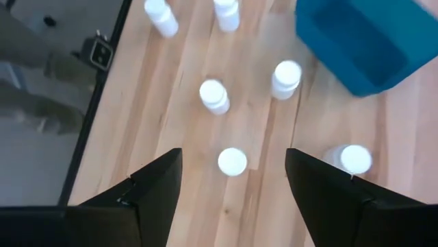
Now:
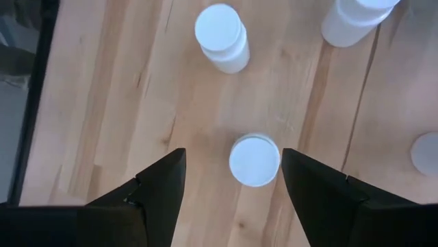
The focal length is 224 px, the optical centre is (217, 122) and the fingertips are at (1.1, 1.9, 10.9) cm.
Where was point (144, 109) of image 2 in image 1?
[163, 136]
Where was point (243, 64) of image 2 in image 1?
[226, 109]
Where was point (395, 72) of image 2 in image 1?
[312, 113]
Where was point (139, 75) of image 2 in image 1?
[161, 115]
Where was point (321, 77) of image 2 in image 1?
[272, 116]
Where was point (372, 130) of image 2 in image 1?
[302, 146]
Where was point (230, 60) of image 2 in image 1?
[218, 107]
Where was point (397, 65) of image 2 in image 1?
[313, 110]
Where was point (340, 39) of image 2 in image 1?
[279, 96]
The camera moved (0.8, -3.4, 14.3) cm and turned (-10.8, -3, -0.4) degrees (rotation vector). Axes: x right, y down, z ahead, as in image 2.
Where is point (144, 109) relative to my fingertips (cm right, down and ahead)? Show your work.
In image 1: (163, 136)
Lens distortion: small
Without the rotation = (163, 136) rotated by (10.8, 3, 0.4) degrees = (175, 93)
Parallax in x = 175 - 144 = 31 px
Pixels from centre = 175 - 217 = -42 px
Depth = (focal length * move right - pixels from centre * move ahead) / parallax = (224 * 0.8 - (-42) * 14.3) / 31 = (179.2 - (-600.6)) / 31 = 779.8 / 31 = 25.2 cm
Right of the camera = (x - centre x) * depth / focal length = (144 - 217) * 25.2 / 224 = -8.2 cm
Down from the camera = (y - centre y) * depth / focal length = (109 - 122) * 25.2 / 224 = -1.5 cm
Offset = (right, down, depth) - fingertips = (-8.2, -1.5, 25.2) - (1.1, 1.9, 10.9) = (-9.3, -3.4, 14.3) cm
Between the fingers? no
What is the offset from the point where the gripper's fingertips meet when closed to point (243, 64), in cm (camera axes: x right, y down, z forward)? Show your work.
In image 1: (226, 109)
Lens distortion: small
Without the rotation = (226, 109) rotated by (10.8, 3, 0.4) degrees = (239, 66)
Parallax in x = 239 - 243 = -4 px, too small to triangulate
Depth: about 21.9 cm
Right of the camera = (x - centre x) * depth / focal length = (243 - 217) * 21.9 / 224 = 2.5 cm
Down from the camera = (y - centre y) * depth / focal length = (64 - 122) * 21.9 / 224 = -5.7 cm
Offset = (right, down, depth) - fingertips = (2.5, -5.7, 21.9) - (1.1, 1.9, 10.9) = (1.4, -7.6, 11.0) cm
Between the fingers? no
